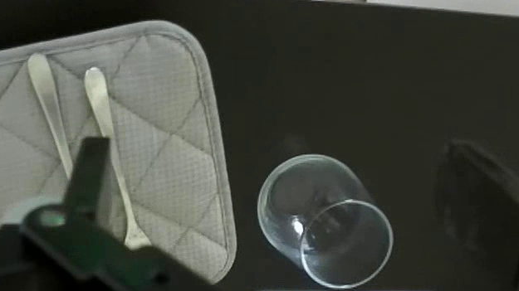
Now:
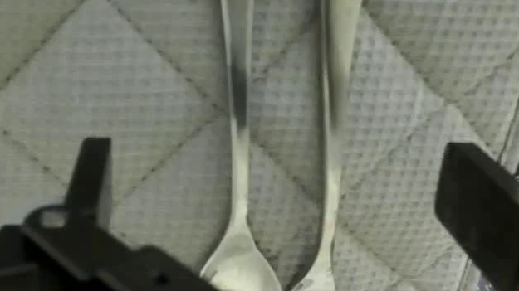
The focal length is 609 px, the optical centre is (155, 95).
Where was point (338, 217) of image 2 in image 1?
[136, 201]
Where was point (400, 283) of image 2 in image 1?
[187, 231]
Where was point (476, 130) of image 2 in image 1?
[191, 144]
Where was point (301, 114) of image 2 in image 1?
hidden
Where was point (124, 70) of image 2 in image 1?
[9, 151]
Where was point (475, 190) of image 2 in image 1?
on the gripper
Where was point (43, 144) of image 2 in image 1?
out of view
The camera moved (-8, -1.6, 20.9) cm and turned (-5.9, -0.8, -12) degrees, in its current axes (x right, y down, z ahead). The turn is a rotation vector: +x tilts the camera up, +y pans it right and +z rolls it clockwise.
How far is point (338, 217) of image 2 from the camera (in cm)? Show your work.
Match in image 1: (136, 201)
Lens distortion: small
With the camera's turn undone = (136, 201) rotated by (5.9, 0.8, 12) degrees = (130, 132)
Shift in x = 130 - 338 = -208 px
Pixels from centre = 130 - 155 = -25 px
Depth = (focal length * move right - pixels from centre * move ahead) / shift = (609 * (-8) - (-25) * 20.9) / (-208) = (-4872 - (-522.5)) / (-208) = -4349.5 / (-208) = 20.9 cm
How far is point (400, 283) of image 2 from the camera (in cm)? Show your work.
Match in image 1: (187, 231)
Lens distortion: small
With the camera's turn undone = (187, 231) rotated by (5.9, 0.8, 12) degrees = (173, 171)
Shift in x = 173 - 400 = -227 px
Pixels from centre = 173 - 155 = 18 px
Depth = (focal length * move right - pixels from centre * move ahead) / shift = (609 * (-8) - 18 * 20.9) / (-227) = (-4872 - 376.2) / (-227) = -5248.2 / (-227) = 23.1 cm
